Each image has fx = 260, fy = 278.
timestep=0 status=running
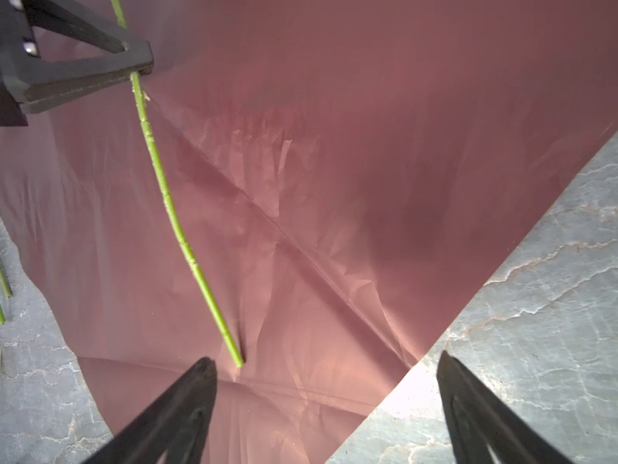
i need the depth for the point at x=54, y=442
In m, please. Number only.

0.328

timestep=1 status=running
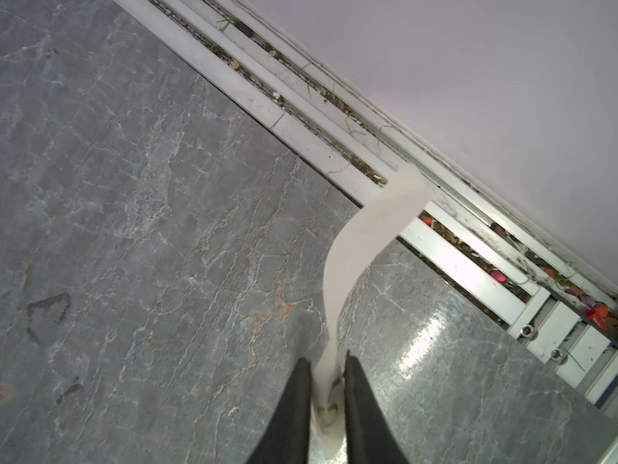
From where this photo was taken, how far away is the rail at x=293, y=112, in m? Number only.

0.230

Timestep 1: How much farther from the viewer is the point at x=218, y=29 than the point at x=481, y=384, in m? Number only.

0.045

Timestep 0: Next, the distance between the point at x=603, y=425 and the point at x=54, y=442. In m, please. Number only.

0.507

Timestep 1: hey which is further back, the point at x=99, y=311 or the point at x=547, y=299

point at x=99, y=311

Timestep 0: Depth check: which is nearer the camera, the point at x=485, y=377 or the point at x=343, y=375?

point at x=485, y=377

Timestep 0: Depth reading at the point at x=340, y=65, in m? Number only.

0.185

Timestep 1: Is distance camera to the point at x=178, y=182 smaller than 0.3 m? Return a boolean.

true

